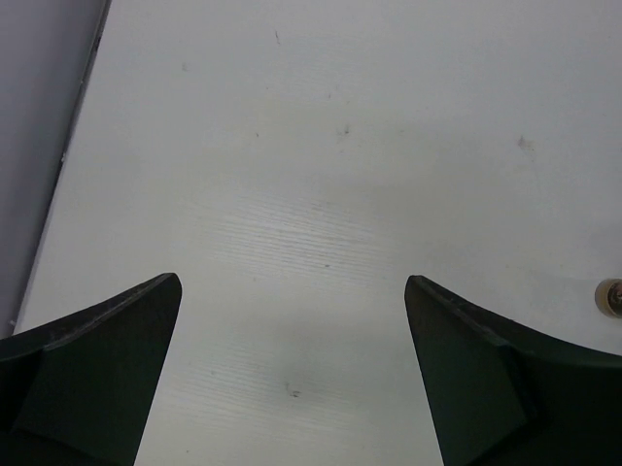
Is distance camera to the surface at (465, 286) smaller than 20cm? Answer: no
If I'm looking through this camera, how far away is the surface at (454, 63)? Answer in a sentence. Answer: The z-distance from the camera to the surface at (454, 63) is 41.6cm.
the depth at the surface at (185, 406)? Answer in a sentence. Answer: The surface at (185, 406) sits 36.8cm from the camera.
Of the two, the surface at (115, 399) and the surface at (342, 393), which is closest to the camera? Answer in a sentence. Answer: Between the surface at (342, 393) and the surface at (115, 399), the nearer to the camera turns out to be the surface at (115, 399).
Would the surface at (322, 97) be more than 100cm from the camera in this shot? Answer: no
